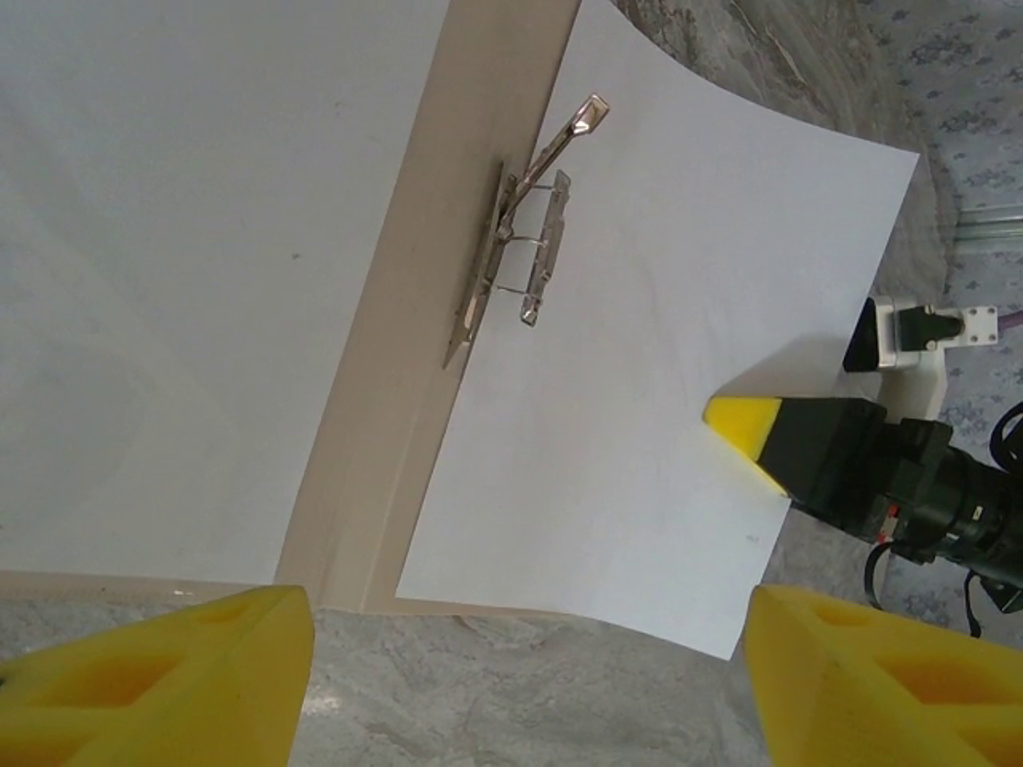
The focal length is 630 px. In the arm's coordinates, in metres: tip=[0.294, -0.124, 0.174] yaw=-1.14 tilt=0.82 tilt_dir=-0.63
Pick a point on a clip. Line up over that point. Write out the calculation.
Clip: pixel (520, 264)
Spot straight below the gripper: (207, 461)
Gap right in the image ≈ 0.138 m
Gap up in the image ≈ 0.074 m
Image right, in the arm's axes = (cos(yaw), sin(yaw)) = (cos(-1.14), sin(-1.14)) = (0.418, -0.909)
Image up, in the arm's axes = (-sin(yaw), cos(yaw)) = (0.909, 0.418)
Move = gap right × image right + gap up × image up = 0.138 × (0.418, -0.909) + 0.074 × (0.909, 0.418) = (0.125, -0.095) m
Goal = tip + move = (0.294, -0.124) + (0.125, -0.095) = (0.419, -0.219) m
Length of the move = √(0.125² + (-0.095)²) = 0.157 m
Lined up already (within 0.02 m)? 0.157 ≥ 0.02, so no
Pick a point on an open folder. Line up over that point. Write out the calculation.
Open folder: pixel (376, 464)
Spot straight below the gripper: (207, 461)
Gap right in the image ≈ 0.064 m
Gap up in the image ≈ -0.010 m
Image right, in the arm's axes = (cos(yaw), sin(yaw)) = (cos(-1.14), sin(-1.14)) = (0.418, -0.909)
Image up, in the arm's axes = (-sin(yaw), cos(yaw)) = (0.909, 0.418)
Move = gap right × image right + gap up × image up = 0.064 × (0.418, -0.909) + (-0.010) × (0.909, 0.418) = (0.018, -0.062) m
Goal = tip + move = (0.294, -0.124) + (0.018, -0.062) = (0.312, -0.186) m
Length of the move = √(0.018² + (-0.062)²) = 0.065 m
Lined up already (within 0.02 m)? 0.065 ≥ 0.02, so no
